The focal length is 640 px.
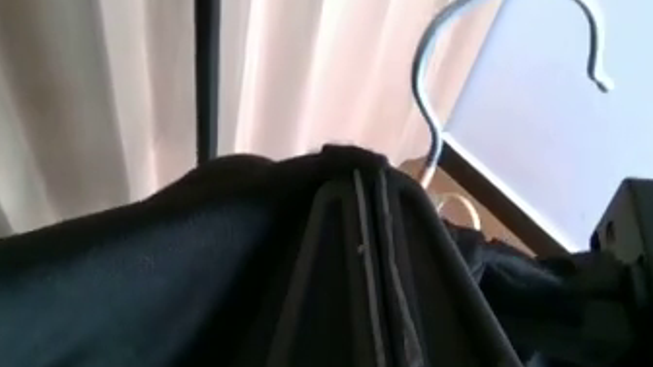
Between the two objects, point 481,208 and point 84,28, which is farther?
point 481,208

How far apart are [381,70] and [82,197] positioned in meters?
0.662

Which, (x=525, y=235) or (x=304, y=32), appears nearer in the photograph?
(x=304, y=32)

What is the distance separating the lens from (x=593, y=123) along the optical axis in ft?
4.665

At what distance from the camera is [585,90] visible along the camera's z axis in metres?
1.397

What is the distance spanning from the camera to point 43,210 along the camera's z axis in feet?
2.822

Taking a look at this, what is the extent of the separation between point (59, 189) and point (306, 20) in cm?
43.8

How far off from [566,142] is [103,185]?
3.519 ft

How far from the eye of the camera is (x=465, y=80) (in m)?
1.672

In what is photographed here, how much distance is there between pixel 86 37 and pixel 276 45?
338mm

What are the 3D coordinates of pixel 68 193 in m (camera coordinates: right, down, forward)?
(-0.355, 0.014, 0.866)

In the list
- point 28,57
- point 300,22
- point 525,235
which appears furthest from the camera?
point 525,235

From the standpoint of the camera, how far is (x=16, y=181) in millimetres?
782

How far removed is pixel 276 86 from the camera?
41.65 inches

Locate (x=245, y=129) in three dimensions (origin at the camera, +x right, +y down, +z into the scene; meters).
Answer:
(-0.138, -0.092, 1.083)

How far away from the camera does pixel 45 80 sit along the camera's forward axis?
69.5cm

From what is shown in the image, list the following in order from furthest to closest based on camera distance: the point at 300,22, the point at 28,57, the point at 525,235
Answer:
the point at 525,235 > the point at 300,22 > the point at 28,57

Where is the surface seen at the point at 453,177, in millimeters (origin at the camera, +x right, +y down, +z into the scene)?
(372, -15, 1863)

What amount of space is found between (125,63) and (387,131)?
879 mm

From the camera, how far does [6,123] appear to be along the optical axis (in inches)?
27.69

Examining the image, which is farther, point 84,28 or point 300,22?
point 300,22

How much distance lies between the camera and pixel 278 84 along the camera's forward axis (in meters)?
1.058

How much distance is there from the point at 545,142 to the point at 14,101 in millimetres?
1231
